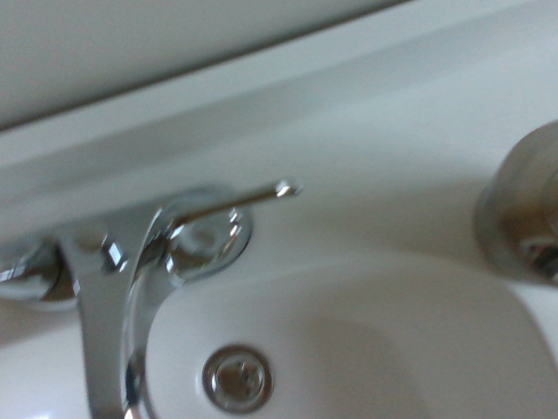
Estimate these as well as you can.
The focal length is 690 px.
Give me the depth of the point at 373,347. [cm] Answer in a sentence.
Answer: In camera coordinates, the point at 373,347 has a depth of 38.6 cm.
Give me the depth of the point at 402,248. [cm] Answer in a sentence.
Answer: In camera coordinates, the point at 402,248 has a depth of 38.4 cm.
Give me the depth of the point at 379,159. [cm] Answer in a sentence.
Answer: In camera coordinates, the point at 379,159 has a depth of 38.3 cm.
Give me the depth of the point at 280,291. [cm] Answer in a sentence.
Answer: In camera coordinates, the point at 280,291 has a depth of 39.5 cm.
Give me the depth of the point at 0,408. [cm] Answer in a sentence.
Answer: In camera coordinates, the point at 0,408 has a depth of 41.7 cm.
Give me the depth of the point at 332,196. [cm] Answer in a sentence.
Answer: In camera coordinates, the point at 332,196 has a depth of 38.7 cm.
